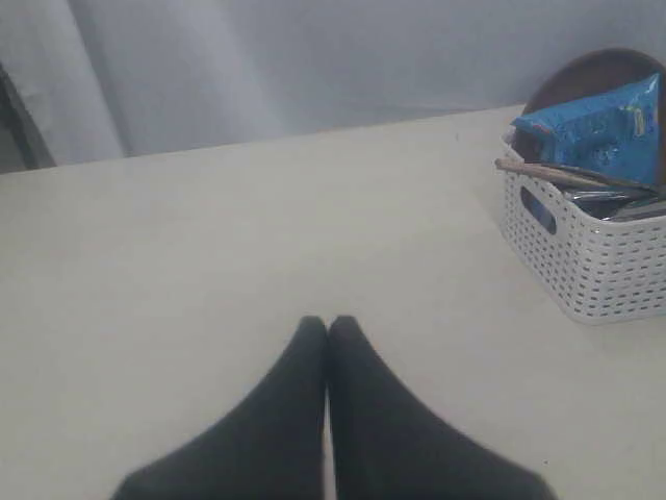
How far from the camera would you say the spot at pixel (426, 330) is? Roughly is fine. 36 cm, roughly.
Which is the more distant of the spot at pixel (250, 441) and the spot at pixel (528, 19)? The spot at pixel (528, 19) is deeper.
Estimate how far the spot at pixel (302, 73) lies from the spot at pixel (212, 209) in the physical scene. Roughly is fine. Just about 37 cm.
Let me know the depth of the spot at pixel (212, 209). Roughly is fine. Around 53 cm.
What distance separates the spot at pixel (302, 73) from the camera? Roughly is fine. The depth is 81 cm.
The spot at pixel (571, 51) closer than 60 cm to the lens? No.
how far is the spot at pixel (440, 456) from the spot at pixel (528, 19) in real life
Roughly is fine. Estimated: 87 cm.
